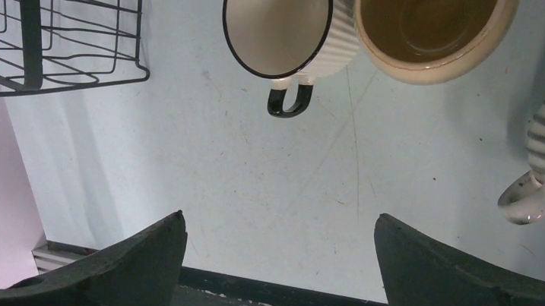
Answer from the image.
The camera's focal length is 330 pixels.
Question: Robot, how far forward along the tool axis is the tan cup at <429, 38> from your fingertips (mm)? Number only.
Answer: 178

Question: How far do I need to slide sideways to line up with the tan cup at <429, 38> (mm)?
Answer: right 121

